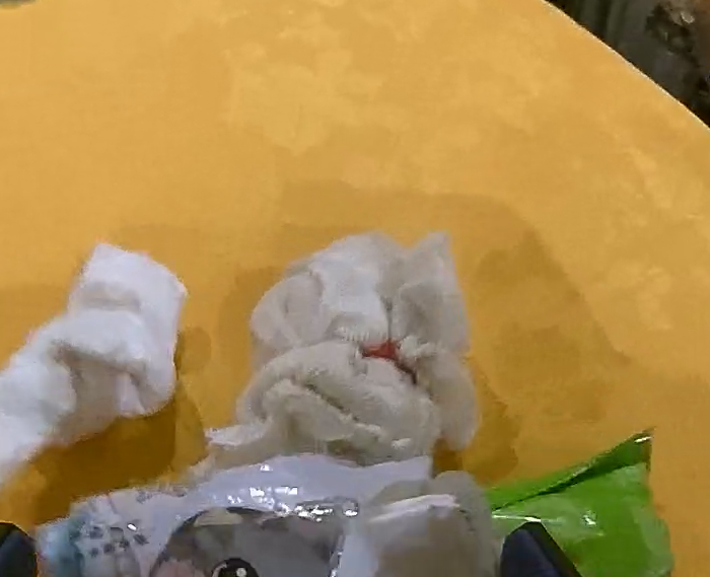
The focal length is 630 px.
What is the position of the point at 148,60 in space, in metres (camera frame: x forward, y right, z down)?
(0.299, -0.103, -0.121)

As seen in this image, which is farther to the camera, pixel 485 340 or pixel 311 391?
pixel 485 340

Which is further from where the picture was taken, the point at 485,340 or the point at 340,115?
the point at 340,115

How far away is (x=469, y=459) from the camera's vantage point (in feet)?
0.53

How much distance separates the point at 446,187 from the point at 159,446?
15.5cm

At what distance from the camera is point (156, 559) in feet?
0.27

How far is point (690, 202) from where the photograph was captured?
0.28 meters

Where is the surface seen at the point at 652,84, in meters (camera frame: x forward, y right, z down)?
(0.366, 0.199, -0.137)

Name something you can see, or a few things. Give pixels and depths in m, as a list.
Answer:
- white crumpled tissue [81, 361]: 0.134 m
- green wrapper [600, 534]: 0.128 m
- yellow tablecloth [367, 118]: 0.279 m
- beige crumpled tissue [367, 351]: 0.140 m

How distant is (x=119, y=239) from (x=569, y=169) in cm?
19.8

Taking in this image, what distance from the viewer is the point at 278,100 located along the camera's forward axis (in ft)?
0.92

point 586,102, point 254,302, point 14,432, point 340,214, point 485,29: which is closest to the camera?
point 14,432

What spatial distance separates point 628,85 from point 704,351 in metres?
0.22

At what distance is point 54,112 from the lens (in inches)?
10.02

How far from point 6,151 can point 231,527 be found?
213 millimetres

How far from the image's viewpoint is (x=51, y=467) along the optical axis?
0.14 m

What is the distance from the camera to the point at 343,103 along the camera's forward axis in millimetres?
286

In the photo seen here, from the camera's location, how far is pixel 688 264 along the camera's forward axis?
0.24 meters
